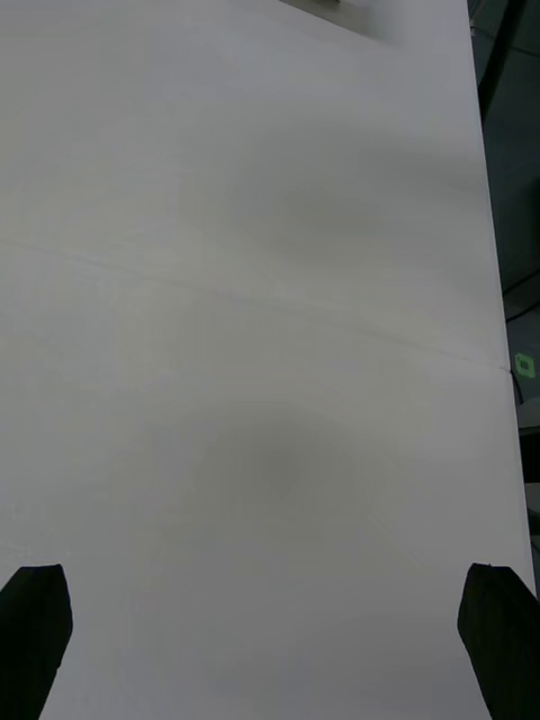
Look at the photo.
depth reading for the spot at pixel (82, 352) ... 32.3 centimeters
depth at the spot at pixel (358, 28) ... 58.1 centimeters
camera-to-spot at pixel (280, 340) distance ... 37.4 centimeters
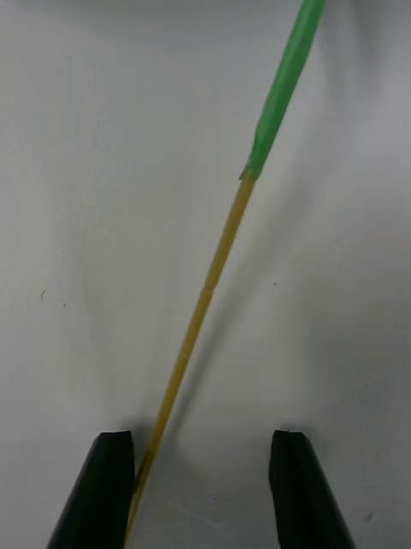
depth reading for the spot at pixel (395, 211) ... 10.2 centimeters
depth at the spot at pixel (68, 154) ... 10.8 centimeters
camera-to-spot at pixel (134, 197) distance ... 10.7 centimeters
